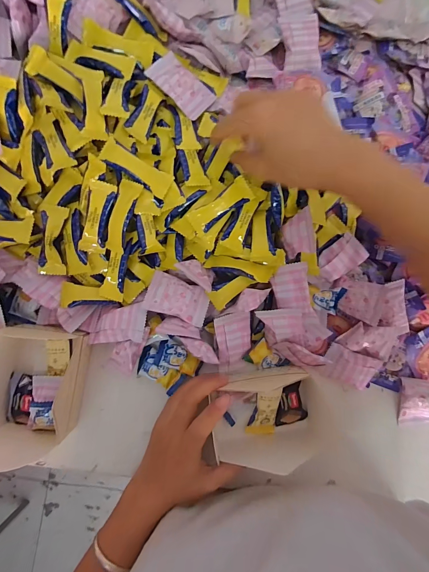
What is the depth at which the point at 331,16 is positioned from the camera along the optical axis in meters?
0.335

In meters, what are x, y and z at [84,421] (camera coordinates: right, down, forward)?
(-0.145, 0.151, 0.333)

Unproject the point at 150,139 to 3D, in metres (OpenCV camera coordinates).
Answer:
(-0.066, -0.152, 0.311)

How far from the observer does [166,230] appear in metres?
0.302

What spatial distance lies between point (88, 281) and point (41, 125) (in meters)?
0.152

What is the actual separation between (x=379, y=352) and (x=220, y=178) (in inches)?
10.14

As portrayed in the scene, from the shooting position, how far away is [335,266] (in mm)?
313

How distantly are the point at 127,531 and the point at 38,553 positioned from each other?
3.456ft

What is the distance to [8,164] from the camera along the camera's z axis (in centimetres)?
29.7

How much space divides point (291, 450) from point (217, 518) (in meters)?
0.114

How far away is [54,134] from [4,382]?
24.7 centimetres

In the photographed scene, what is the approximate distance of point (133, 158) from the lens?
11.11 inches

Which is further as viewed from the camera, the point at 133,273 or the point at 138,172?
the point at 133,273

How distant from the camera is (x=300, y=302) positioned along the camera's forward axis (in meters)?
0.301

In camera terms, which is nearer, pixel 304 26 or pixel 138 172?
pixel 138 172

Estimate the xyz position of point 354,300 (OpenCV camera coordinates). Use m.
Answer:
(0.148, 0.015, 0.317)

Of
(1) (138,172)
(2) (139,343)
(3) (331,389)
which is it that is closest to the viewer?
(1) (138,172)

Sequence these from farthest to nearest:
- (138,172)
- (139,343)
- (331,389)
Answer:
(331,389)
(139,343)
(138,172)

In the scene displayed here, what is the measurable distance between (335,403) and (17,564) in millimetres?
1522

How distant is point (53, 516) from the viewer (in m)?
0.997

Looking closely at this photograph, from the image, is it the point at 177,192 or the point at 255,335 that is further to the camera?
the point at 255,335

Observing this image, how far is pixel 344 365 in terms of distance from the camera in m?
0.332

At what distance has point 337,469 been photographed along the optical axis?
1.150 feet
